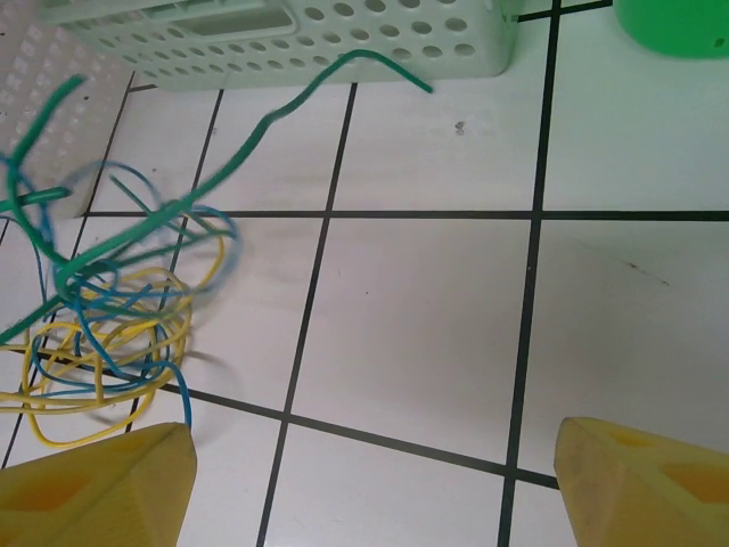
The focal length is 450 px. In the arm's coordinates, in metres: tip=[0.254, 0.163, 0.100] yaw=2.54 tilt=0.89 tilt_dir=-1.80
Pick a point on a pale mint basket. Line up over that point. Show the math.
Pale mint basket: pixel (194, 45)
Spot straight below the gripper: (472, 441)
Gap right in the image ≈ -0.115 m
Gap up in the image ≈ 0.200 m
Image right, in the arm's axes = (cos(yaw), sin(yaw)) = (cos(2.54), sin(2.54)) = (-0.824, 0.566)
Image up, in the arm's axes = (-sin(yaw), cos(yaw)) = (-0.566, -0.824)
Move = gap right * image right + gap up * image up = -0.115 * (-0.824, 0.566) + 0.200 * (-0.566, -0.824) = (-0.018, -0.230) m
Target = tip + move = (0.254, 0.163) + (-0.018, -0.230) = (0.236, -0.067) m
Distance to move = sqrt((-0.018)^2 + (-0.230)^2) = 0.231 m
Lined up before moving (within 0.02 m)? 0.231 >= 0.02, so no
